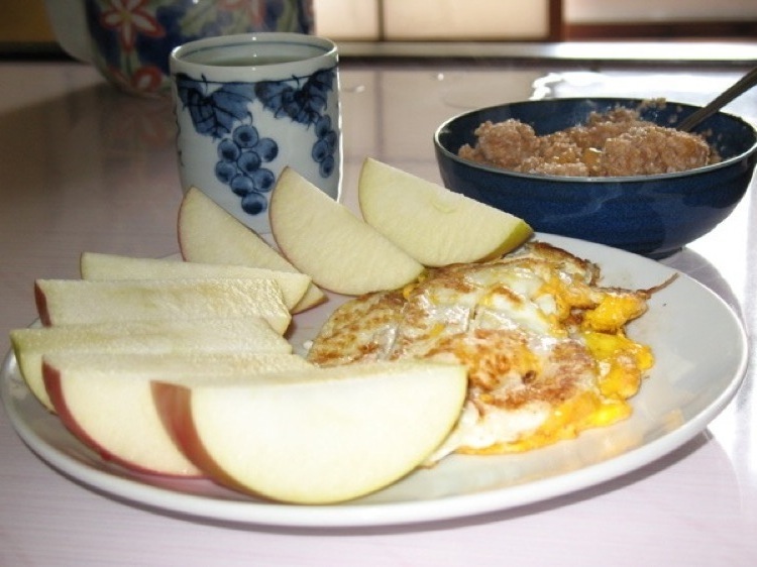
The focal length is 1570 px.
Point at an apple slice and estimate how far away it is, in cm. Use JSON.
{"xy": [317, 428], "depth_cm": 46.1}
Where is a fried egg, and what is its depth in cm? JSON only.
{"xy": [508, 345], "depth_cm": 50.9}
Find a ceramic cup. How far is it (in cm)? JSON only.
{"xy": [255, 118], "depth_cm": 64.9}
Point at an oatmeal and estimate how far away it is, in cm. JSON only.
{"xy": [590, 147], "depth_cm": 64.6}
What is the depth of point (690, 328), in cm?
53.7
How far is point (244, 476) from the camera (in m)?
0.457
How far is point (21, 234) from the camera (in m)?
0.697
